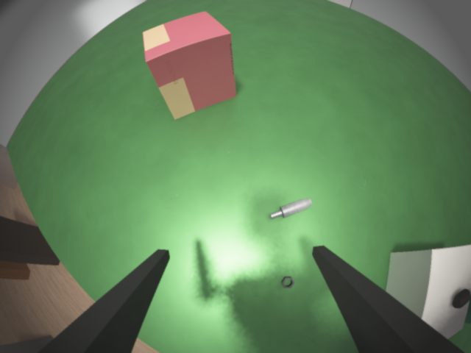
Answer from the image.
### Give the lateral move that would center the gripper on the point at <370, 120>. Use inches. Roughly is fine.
right by 7 in

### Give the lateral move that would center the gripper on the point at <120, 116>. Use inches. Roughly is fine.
left by 6 in

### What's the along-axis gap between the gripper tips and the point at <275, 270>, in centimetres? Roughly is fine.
4 cm

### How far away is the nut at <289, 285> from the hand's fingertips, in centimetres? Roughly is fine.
7 cm

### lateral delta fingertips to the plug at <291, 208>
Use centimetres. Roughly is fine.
right by 4 cm

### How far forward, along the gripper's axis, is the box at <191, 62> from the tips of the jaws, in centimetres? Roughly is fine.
7 cm

